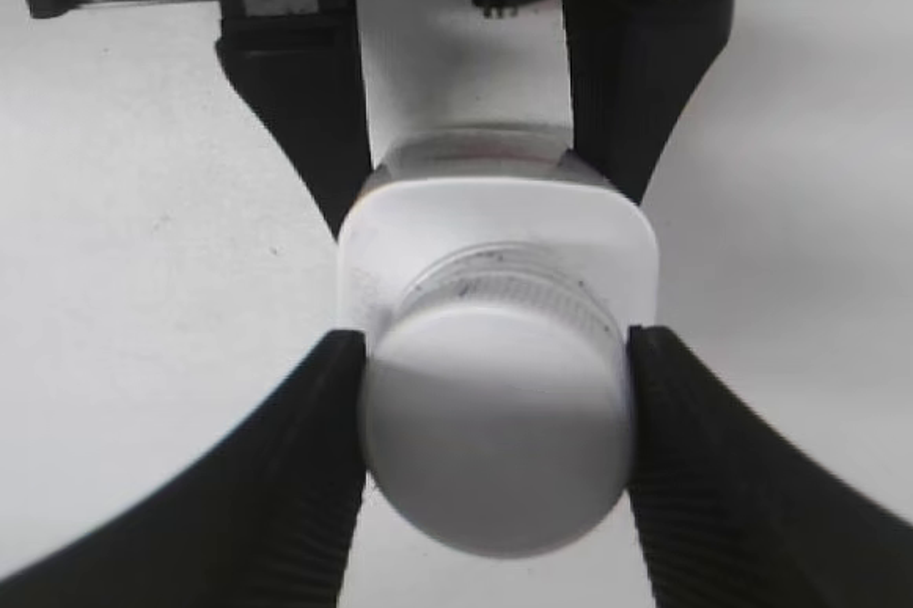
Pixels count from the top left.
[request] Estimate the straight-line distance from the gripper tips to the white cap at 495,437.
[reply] about 2.7 cm
